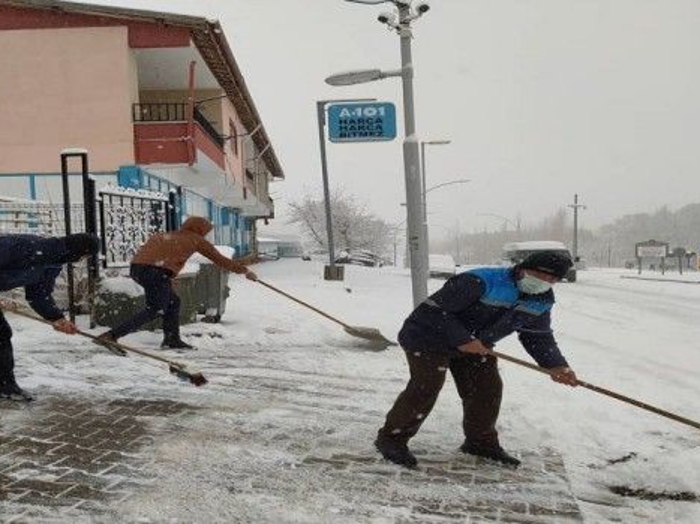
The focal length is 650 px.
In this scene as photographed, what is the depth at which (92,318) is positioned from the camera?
7.51 m

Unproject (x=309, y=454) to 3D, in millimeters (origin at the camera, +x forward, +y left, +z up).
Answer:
(4045, 254, -1208)

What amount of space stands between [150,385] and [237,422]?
127 centimetres

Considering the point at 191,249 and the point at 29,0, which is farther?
the point at 29,0

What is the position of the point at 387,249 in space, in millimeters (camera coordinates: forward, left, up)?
(77277, -4488, 1526)

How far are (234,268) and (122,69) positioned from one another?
32.6ft

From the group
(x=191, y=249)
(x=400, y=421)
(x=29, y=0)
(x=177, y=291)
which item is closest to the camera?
(x=400, y=421)

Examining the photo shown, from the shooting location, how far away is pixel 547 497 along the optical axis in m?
3.59

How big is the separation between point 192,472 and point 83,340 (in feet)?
13.6

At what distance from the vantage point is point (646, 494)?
3.97m

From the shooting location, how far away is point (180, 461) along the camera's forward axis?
378 cm

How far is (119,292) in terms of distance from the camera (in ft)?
24.4

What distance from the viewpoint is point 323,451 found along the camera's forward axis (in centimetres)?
412

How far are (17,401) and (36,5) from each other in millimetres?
12754

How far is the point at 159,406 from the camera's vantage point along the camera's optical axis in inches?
193

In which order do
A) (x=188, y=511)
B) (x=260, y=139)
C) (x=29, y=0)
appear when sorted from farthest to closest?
(x=260, y=139) > (x=29, y=0) > (x=188, y=511)

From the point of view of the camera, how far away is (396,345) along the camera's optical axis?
795 centimetres

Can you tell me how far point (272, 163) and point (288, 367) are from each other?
34602 millimetres

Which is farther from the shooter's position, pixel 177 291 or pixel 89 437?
pixel 177 291

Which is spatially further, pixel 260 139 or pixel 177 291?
pixel 260 139

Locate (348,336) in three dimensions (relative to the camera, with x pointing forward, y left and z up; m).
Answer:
(8.17, 0.02, -0.94)

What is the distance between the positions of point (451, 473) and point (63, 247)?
2993 mm

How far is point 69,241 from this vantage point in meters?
4.47
